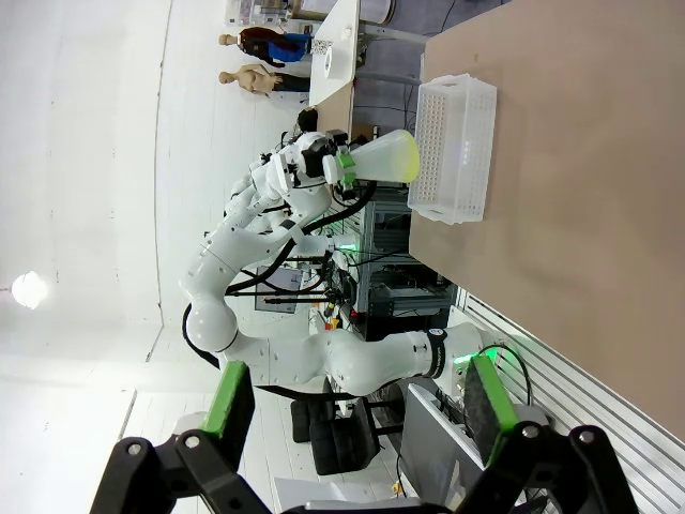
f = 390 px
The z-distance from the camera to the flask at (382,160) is 27.1in.
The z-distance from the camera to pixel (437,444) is 39.6in.
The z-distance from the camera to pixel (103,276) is 170.6in.
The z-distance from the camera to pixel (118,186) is 164.8in.
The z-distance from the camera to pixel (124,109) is 157.4in.
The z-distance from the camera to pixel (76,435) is 97.3in.
